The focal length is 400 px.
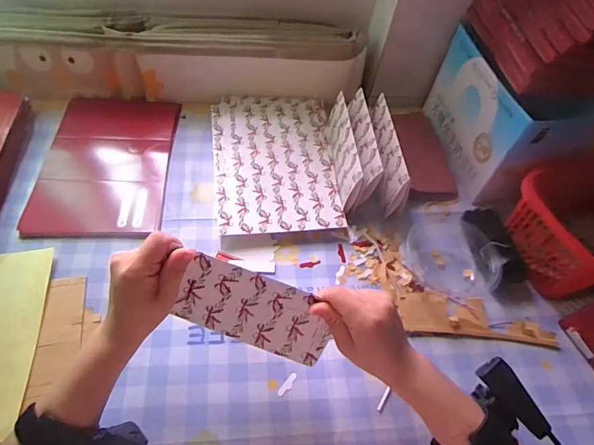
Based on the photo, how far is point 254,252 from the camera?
0.529 meters

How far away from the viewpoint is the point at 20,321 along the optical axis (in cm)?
43.0

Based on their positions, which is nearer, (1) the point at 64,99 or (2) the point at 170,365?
(2) the point at 170,365

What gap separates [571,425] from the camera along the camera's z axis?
1.470 feet

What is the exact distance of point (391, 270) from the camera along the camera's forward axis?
1.728 feet

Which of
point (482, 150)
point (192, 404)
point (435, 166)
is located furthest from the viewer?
point (435, 166)

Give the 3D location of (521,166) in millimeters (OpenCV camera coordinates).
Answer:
(305, -76, 564)

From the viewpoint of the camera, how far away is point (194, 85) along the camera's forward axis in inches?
26.57

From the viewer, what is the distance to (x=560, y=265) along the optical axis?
500 mm

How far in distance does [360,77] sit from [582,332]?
0.488 meters

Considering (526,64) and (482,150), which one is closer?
(526,64)

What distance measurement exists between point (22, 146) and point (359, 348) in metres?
0.553

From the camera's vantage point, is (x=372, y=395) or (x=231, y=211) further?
(x=231, y=211)

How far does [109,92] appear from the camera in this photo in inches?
25.90

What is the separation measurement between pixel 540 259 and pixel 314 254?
28.5cm

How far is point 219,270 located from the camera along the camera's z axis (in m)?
0.352

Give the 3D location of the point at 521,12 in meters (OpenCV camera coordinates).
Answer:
(0.282, -0.265, 0.521)

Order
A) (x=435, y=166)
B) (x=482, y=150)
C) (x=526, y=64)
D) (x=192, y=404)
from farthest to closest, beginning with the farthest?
(x=435, y=166)
(x=482, y=150)
(x=526, y=64)
(x=192, y=404)

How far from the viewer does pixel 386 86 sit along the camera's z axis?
701 mm

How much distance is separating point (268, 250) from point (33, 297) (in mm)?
282

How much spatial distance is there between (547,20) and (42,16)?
709 mm

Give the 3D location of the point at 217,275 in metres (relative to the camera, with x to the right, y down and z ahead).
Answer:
(-0.071, 0.047, 0.354)

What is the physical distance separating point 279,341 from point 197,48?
1.516 ft
